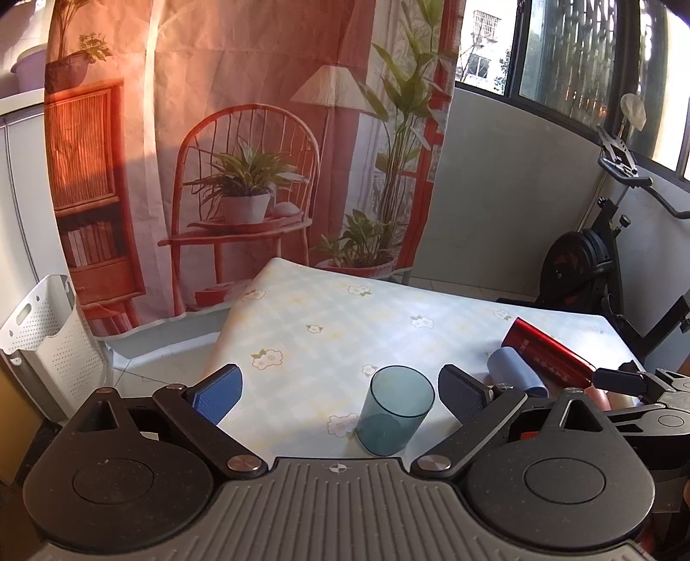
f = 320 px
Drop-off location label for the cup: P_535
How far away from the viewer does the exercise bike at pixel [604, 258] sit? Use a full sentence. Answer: The image puts the exercise bike at pixel [604, 258] at a depth of 99.6 centimeters.
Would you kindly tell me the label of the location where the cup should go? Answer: P_535
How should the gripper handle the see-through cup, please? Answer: Grip its sides gently, keeping it upright
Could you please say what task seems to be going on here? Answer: Reaching to grasp an item on the table
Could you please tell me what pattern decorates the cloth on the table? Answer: Pale checks with small flowers
